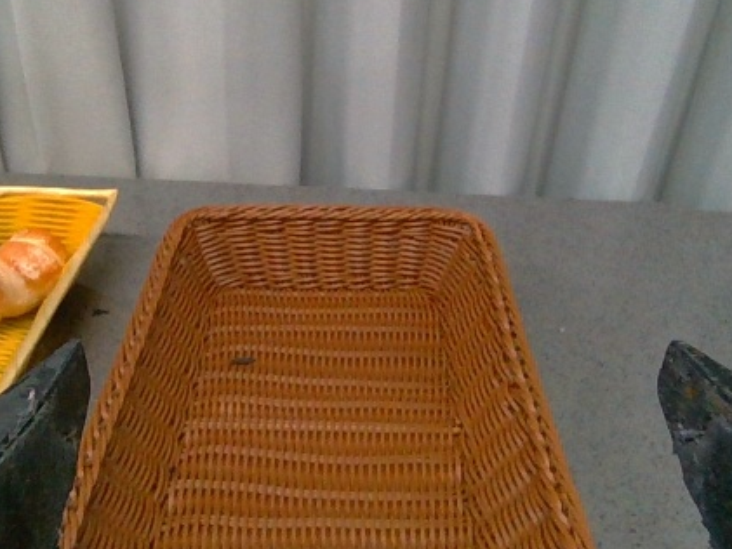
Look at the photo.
<question>How far must the jaws travel forward to reach the level of the basket at x=320, y=433?</question>
<answer>22.1 cm.</answer>
<question>Measure how far the basket at x=320, y=433 sits above or below the gripper's centerline in the wrist view.</question>
<answer>Down by 26.5 cm.</answer>
